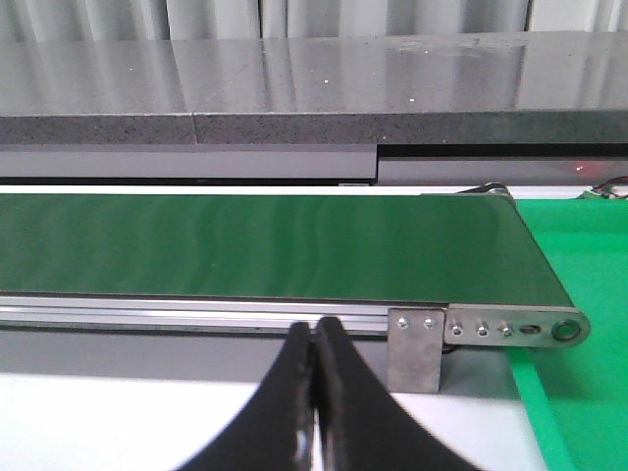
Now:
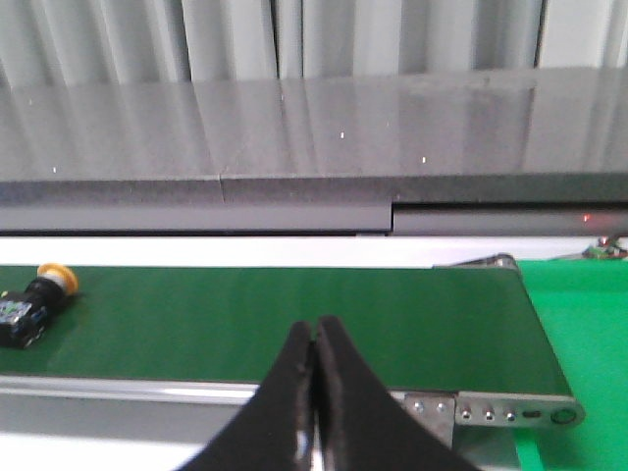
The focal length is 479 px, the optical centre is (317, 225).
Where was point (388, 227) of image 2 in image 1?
[372, 175]
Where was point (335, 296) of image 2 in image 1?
[313, 221]
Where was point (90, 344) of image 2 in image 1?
[37, 265]
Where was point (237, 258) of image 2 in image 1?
hidden
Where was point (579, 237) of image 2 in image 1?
[571, 186]
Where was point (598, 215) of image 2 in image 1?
[590, 163]
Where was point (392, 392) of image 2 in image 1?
[375, 307]
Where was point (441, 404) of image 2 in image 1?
[428, 319]
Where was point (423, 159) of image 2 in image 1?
[411, 100]
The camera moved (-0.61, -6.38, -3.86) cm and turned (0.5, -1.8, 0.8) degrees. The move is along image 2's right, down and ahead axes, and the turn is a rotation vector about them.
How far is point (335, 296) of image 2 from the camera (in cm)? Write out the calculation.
Match in image 1: (313, 221)
Lens distortion: small
Corrected for the turn = (313, 221) rotated by (-0.5, 1.8, -0.8) degrees = (328, 225)
Parallax in y = 225 - 296 = -71 px
Pixels from centre = 225 - 225 = 0 px
Depth = (focal length * move down - pixels from centre * move ahead) / parallax = (479 * (-6.38) - 0 * (-3.86)) / (-71) = (-3056.02 - 0) / (-71) = -3056.02 / (-71) = 43.0 cm
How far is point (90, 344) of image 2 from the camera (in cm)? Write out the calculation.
Match in image 1: (37, 265)
Lens distortion: small
Corrected for the turn = (37, 265) rotated by (-0.5, 1.8, -0.8) degrees = (57, 272)
Parallax in y = 272 - 344 = -72 px
Pixels from centre = 272 - 225 = 47 px
Depth = (focal length * move down - pixels from centre * move ahead) / parallax = (479 * (-6.38) - 47 * (-3.86)) / (-72) = (-3056.02 - (-181.42)) / (-72) = -2874.6 / (-72) = 39.9 cm
